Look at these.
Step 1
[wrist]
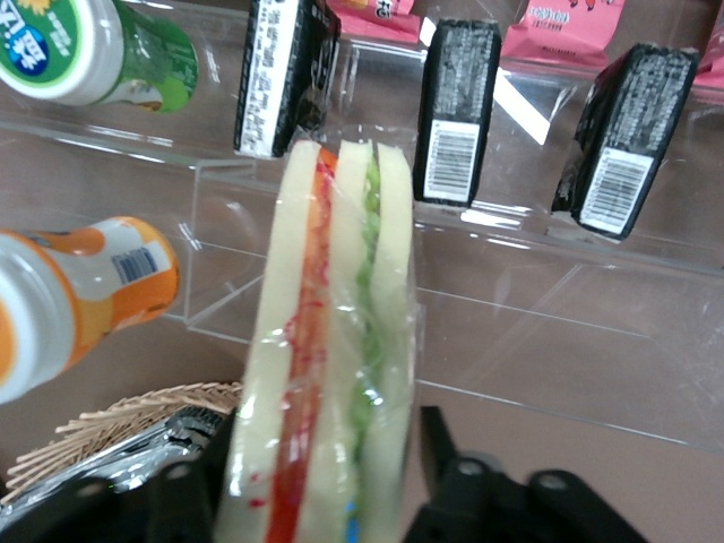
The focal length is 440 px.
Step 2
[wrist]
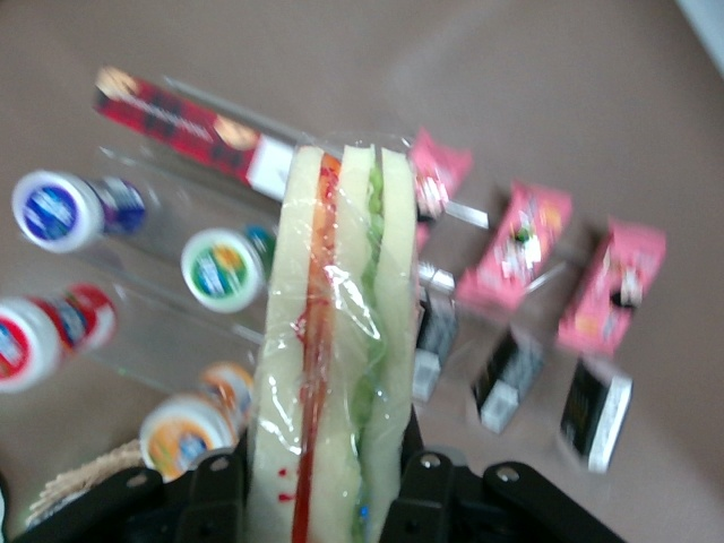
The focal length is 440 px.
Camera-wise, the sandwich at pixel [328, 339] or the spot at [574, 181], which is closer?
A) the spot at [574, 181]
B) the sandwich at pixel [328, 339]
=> B)
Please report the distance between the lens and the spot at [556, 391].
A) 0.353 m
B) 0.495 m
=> B)
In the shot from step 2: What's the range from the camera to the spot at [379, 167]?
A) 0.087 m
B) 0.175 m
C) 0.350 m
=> B)
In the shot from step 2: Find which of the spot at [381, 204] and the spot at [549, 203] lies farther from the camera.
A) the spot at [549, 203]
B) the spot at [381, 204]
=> A)
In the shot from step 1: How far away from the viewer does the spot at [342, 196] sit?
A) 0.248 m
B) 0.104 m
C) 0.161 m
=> C)
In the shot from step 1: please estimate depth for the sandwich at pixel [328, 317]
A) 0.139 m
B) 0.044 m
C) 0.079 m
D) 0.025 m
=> A)
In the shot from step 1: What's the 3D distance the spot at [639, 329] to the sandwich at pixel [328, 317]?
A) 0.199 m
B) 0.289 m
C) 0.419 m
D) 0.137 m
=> B)
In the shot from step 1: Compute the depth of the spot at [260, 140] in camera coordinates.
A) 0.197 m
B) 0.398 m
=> A)
